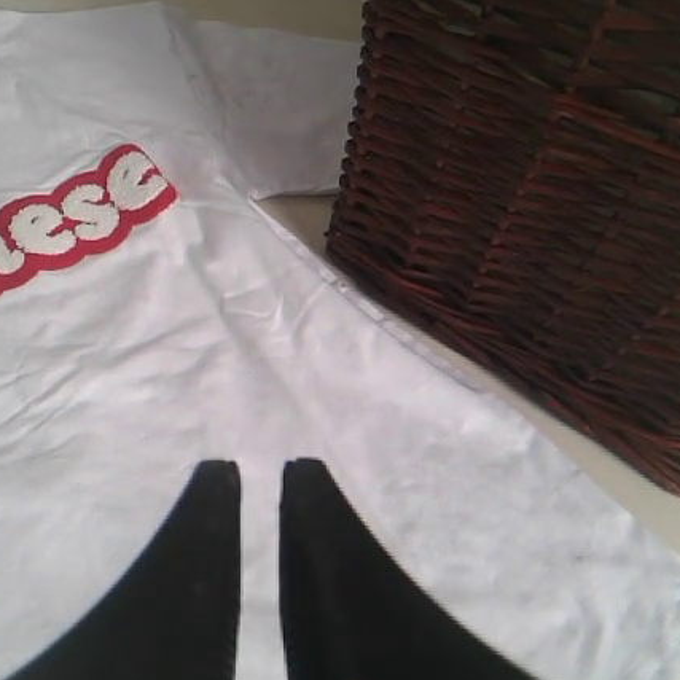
sideways alignment to the white T-shirt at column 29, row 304 (centimetres; use signs: + is right):
-13.8
the white T-shirt z-depth (centimetres):
48.9
